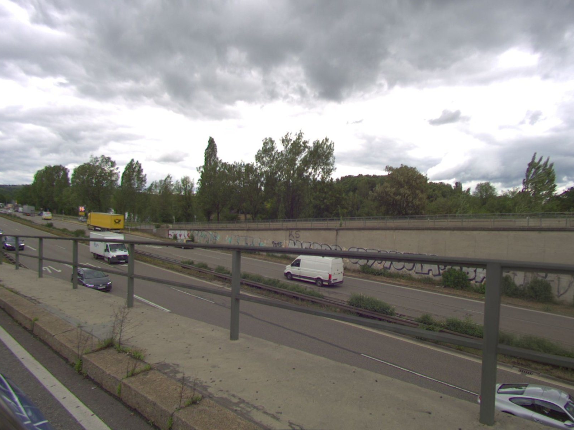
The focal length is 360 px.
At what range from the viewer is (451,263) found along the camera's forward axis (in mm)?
32115

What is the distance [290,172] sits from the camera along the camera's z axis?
61.7 metres

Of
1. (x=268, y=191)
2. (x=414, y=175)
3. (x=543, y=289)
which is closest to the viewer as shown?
(x=543, y=289)

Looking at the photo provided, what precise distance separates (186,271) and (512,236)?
2909cm

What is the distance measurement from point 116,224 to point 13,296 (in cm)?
7379

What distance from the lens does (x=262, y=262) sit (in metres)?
45.1

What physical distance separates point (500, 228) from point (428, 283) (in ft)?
25.5

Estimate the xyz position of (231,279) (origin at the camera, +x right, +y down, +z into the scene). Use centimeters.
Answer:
(-472, 531, 3042)

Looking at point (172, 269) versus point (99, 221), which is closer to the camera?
point (172, 269)

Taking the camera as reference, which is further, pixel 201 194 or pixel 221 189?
pixel 201 194

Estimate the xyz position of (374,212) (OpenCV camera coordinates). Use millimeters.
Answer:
(14221, -395, 57957)

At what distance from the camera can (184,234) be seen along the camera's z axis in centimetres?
6480

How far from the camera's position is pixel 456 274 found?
31.2 m

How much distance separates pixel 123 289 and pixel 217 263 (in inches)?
616

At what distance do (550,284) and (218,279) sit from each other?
26.9 meters

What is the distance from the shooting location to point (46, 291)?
6946mm

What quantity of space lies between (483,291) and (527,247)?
4875 mm

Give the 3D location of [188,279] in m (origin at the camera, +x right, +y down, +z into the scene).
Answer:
(-8.90, 5.68, 32.60)

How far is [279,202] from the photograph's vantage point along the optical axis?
68968 mm

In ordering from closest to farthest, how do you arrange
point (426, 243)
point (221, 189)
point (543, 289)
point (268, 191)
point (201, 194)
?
point (543, 289)
point (426, 243)
point (221, 189)
point (201, 194)
point (268, 191)

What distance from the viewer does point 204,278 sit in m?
32.5

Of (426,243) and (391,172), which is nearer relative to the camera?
(426,243)

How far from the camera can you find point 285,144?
219 ft
